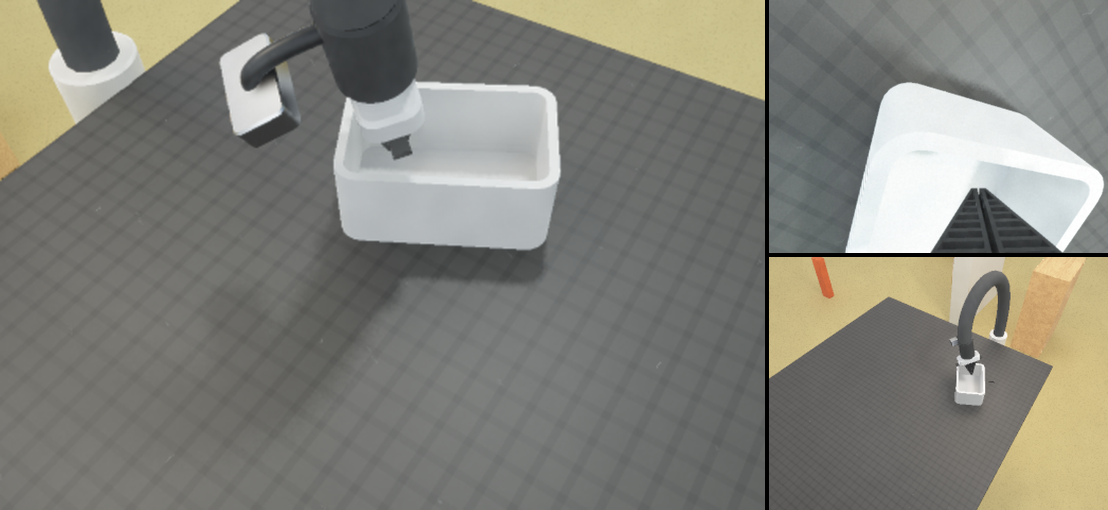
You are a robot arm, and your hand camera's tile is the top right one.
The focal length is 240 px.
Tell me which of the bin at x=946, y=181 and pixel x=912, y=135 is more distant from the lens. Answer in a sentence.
Between the bin at x=946, y=181 and pixel x=912, y=135, the more distant from the lens is the bin at x=946, y=181.

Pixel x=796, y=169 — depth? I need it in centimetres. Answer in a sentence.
The z-distance from the camera to pixel x=796, y=169 is 16.5 centimetres.

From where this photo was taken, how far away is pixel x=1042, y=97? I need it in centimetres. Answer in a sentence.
Along the camera's viewing axis, pixel x=1042, y=97 is 17.1 centimetres out.

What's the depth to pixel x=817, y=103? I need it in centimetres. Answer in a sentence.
Pixel x=817, y=103 has a depth from the camera of 14.9 centimetres.

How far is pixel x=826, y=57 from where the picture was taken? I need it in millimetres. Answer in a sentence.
From the viewpoint of this photo, pixel x=826, y=57 is 140 millimetres away.

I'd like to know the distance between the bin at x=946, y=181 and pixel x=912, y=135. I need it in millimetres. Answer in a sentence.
distance from the bin at x=946, y=181 to pixel x=912, y=135 is roughly 108 millimetres

